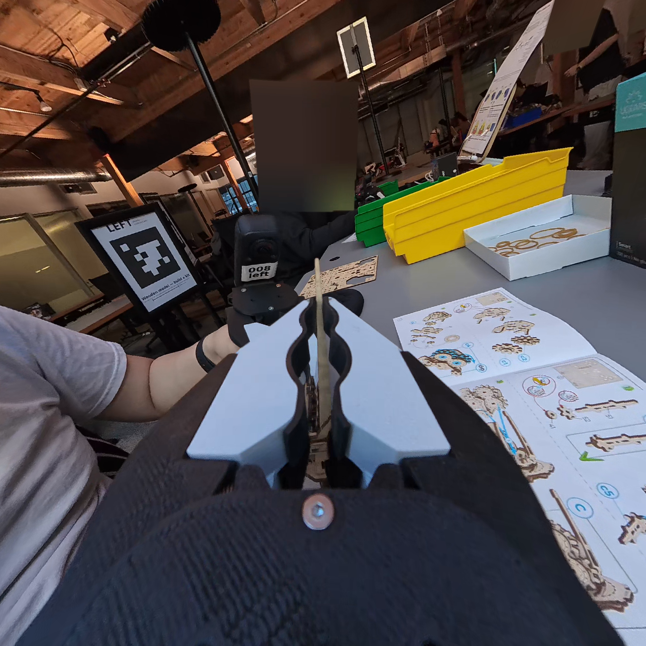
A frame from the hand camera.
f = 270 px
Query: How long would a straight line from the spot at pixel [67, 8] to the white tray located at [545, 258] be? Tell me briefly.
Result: About 5120 millimeters apart.
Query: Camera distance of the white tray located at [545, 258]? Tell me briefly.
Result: 330 millimeters or so.
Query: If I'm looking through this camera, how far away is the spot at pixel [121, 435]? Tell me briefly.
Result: Around 1809 millimeters.
